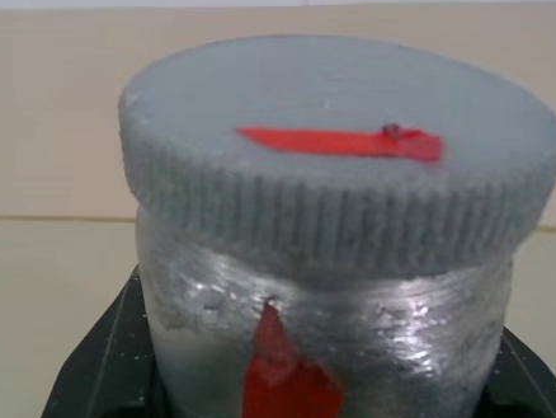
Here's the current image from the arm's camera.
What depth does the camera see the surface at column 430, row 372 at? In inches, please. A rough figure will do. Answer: ~2 in.
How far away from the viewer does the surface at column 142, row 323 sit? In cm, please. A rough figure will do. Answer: ~7 cm.
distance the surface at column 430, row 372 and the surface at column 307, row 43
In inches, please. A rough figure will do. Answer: ~2 in.
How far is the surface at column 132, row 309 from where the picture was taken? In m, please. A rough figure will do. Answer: ~0.07 m.
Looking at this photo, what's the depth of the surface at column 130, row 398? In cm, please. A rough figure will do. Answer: ~6 cm.
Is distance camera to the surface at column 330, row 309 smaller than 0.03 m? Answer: No.
